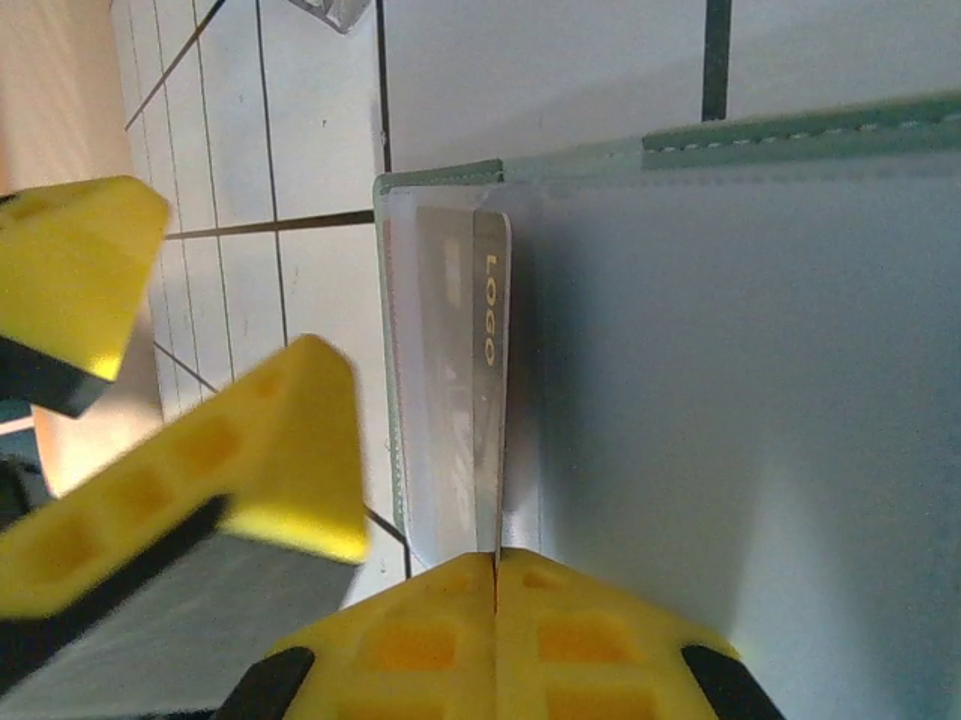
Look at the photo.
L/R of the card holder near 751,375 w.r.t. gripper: right
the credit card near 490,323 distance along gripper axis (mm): 45
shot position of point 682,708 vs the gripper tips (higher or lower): lower
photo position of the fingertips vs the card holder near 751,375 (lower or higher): lower
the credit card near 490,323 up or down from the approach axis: up
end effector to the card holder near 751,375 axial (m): 0.008
